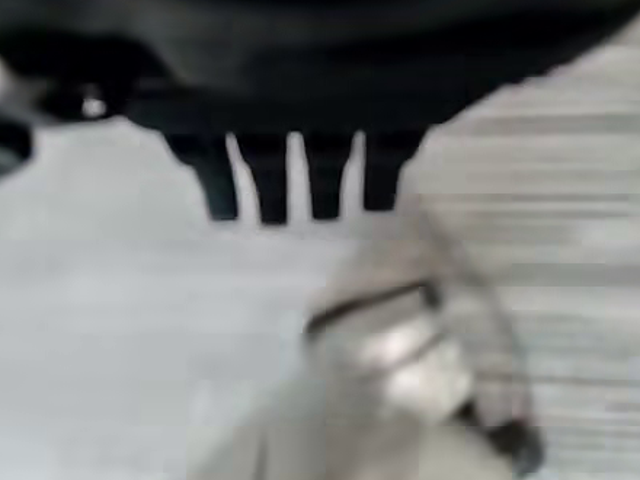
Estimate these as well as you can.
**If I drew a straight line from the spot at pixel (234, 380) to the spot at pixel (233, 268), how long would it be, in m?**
0.164 meters

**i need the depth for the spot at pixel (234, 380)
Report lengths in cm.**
64.9 centimeters

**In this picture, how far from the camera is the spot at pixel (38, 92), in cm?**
6.6 centimeters

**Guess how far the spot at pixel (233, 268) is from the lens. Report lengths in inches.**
26.1 inches

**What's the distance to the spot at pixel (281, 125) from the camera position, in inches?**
3.4 inches

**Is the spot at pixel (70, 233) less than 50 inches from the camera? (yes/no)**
yes

